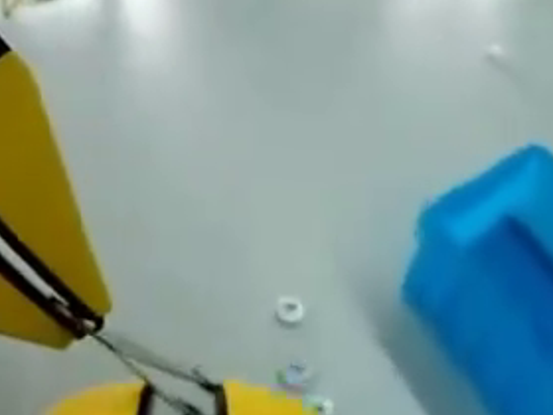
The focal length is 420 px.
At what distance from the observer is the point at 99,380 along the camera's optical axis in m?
0.173

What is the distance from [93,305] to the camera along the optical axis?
0.221 ft

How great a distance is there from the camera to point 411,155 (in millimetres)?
296

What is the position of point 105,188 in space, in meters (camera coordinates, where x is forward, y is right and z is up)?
(0.258, -0.111, 0.012)

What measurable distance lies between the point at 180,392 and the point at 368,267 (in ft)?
0.387

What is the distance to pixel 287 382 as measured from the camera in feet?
0.598

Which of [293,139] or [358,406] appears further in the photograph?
[293,139]

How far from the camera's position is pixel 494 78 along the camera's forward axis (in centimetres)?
39.1

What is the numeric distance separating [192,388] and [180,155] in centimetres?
16.4

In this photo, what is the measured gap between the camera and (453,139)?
12.29 inches

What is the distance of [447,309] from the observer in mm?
187

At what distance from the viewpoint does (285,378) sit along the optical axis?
0.183m

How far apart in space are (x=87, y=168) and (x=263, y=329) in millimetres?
167

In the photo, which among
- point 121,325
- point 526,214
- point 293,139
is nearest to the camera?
point 121,325

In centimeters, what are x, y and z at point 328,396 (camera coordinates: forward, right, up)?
(17.9, 2.7, -8.6)

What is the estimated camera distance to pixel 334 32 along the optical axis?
43.4cm

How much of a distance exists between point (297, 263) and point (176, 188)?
0.303 ft

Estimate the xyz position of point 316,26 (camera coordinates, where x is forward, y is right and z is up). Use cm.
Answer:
(44.3, 5.3, 20.1)

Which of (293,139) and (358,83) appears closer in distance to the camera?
(293,139)

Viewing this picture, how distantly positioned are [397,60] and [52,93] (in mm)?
341

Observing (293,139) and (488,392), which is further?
(293,139)

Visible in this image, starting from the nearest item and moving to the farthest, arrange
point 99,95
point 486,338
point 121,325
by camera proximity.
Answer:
point 486,338, point 121,325, point 99,95

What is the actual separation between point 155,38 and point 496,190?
0.367 metres
